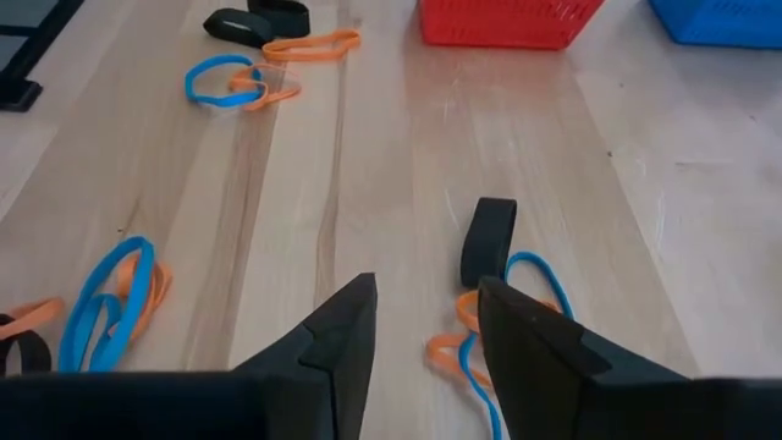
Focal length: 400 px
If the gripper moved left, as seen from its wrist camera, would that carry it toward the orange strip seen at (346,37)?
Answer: yes
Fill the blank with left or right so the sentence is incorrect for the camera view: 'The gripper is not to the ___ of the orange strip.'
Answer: right
